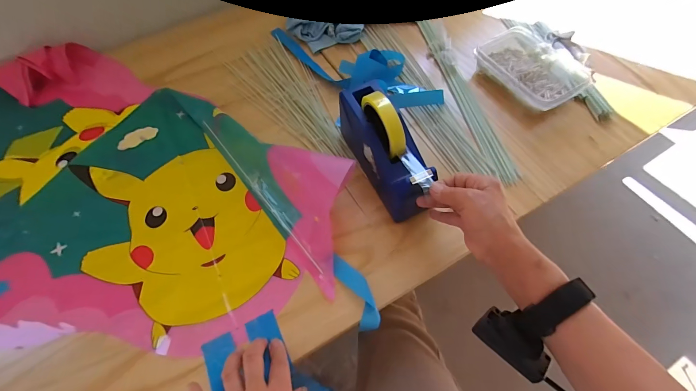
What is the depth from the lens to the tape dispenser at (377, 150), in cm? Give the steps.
Opposite edges: (357, 86), (410, 218)
True span across the view ≈ 21.0 cm
Span in pixels = √((410 − 357)² + (218 − 86)²) = 142 px
Focal length ≈ 330 px
Depth = focal length × true span ÷ span in pixels = 330 × 21.0 ÷ 142 = 48.8 cm
